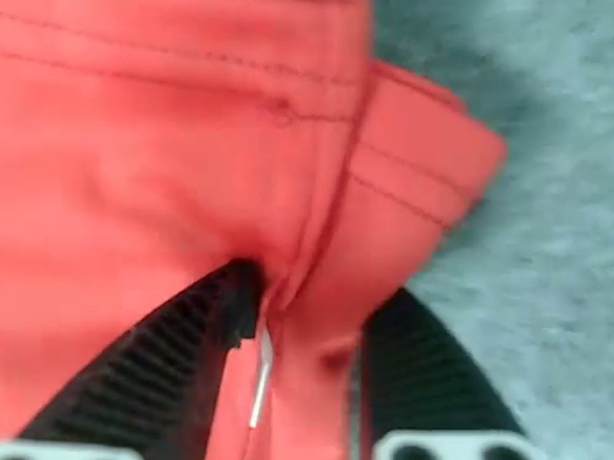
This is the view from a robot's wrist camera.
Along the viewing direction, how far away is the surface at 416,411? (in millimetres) 90 millimetres.
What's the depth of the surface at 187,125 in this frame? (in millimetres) 123 millimetres.
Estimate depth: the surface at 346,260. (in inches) 4.7 inches.
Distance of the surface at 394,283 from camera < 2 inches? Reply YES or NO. NO.
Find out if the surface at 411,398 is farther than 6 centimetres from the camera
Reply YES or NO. YES.
